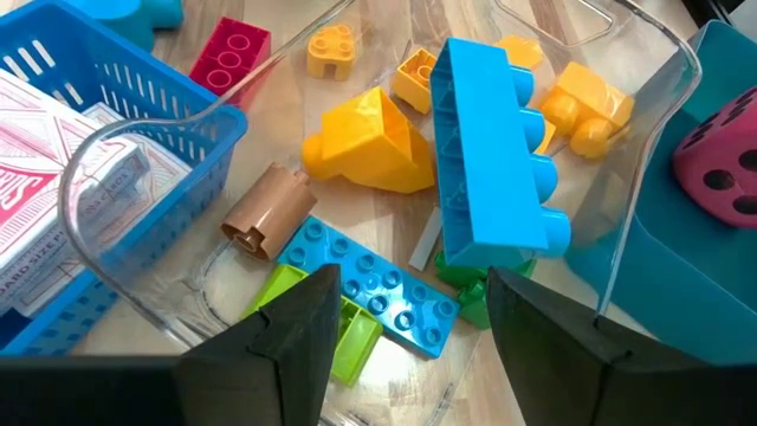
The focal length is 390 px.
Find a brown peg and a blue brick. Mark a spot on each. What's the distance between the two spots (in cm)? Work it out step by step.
Brown peg: at (264, 219), depth ≈ 18.3 cm
Blue brick: at (414, 311), depth ≈ 20.2 cm
Difference across the image ≈ 8.8 cm
Depth difference = 20.2 − 18.3 = 1.9 cm
Straight-line distance = √(difference across the image² + depth difference²) = √(8.8² + 1.9²) = 9.0 cm
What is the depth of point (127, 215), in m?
0.18
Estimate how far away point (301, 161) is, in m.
0.24
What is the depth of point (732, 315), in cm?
19.3
